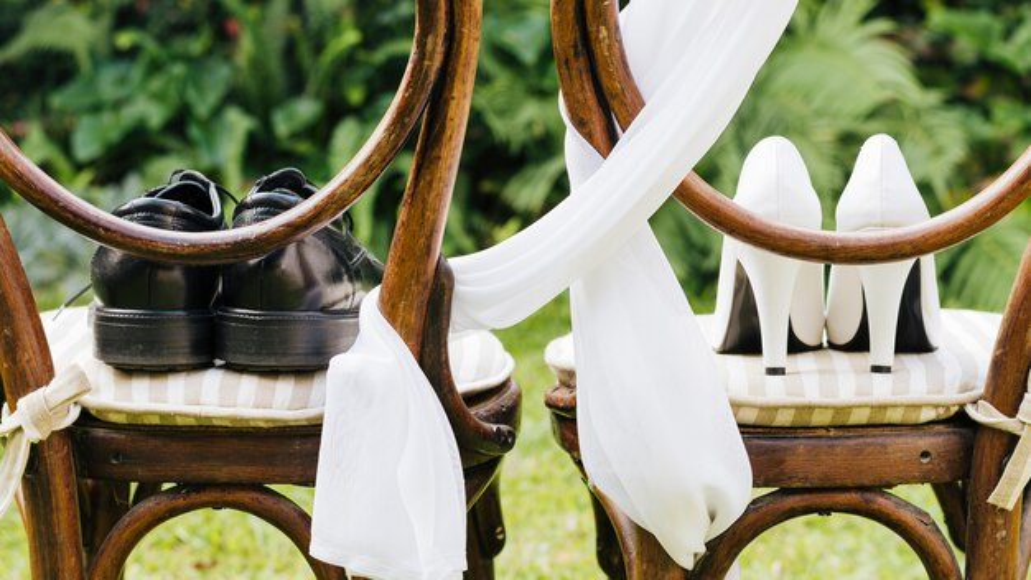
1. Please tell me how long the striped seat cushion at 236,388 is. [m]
0.35 m
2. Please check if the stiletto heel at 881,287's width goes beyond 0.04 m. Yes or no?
yes
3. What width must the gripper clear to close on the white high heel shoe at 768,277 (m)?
0.08 m
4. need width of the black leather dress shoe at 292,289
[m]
0.11 m
